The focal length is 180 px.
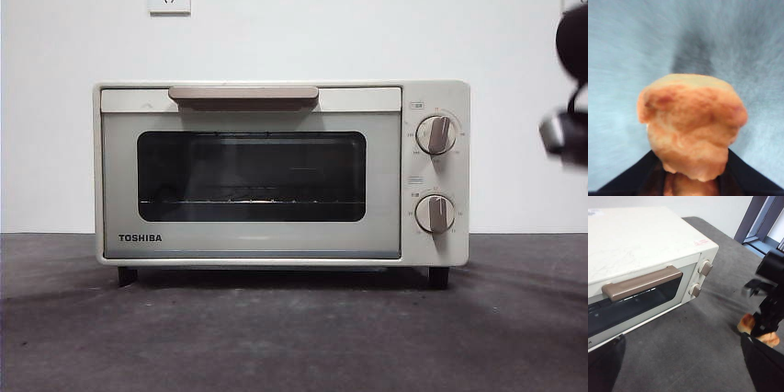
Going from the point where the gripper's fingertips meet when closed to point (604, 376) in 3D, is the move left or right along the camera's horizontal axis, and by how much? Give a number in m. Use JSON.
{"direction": "left", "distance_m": 0.041}

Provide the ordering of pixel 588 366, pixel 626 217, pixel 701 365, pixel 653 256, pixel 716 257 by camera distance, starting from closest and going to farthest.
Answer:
1. pixel 588 366
2. pixel 653 256
3. pixel 626 217
4. pixel 701 365
5. pixel 716 257

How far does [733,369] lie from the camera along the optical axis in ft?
1.478

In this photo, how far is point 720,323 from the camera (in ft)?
1.802

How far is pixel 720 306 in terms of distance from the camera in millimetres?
601

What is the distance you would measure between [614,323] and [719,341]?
279mm

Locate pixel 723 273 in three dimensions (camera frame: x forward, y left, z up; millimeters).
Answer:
(750, -151, 83)

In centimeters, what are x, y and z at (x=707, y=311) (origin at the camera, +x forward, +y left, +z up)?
(56.9, -6.7, -5.2)

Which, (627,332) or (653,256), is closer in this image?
(653,256)

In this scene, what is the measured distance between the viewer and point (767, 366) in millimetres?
89

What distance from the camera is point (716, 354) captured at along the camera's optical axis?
0.466 metres

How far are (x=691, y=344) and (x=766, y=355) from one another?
15.33 inches

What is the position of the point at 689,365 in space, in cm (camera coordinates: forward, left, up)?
(42.3, -0.8, -16.3)

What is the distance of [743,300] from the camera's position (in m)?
0.661

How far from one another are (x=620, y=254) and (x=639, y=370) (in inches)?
9.34

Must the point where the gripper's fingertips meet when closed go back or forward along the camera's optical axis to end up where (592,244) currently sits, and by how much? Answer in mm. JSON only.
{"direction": "forward", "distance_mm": 173}

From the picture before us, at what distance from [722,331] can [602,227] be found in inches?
15.40

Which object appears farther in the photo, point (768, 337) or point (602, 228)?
point (768, 337)

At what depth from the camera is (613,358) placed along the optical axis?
0.341 feet

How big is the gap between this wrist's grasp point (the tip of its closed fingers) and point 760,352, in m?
0.048

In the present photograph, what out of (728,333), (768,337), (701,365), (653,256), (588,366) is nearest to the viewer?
(588,366)

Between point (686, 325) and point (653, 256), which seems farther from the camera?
point (686, 325)

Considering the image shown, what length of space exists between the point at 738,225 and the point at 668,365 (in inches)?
64.37

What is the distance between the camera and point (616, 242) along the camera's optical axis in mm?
319

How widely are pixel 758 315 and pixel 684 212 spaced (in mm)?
849

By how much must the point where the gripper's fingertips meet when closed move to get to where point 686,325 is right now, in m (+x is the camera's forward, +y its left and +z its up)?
(0.381, -0.001, -0.055)

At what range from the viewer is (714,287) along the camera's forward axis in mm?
666
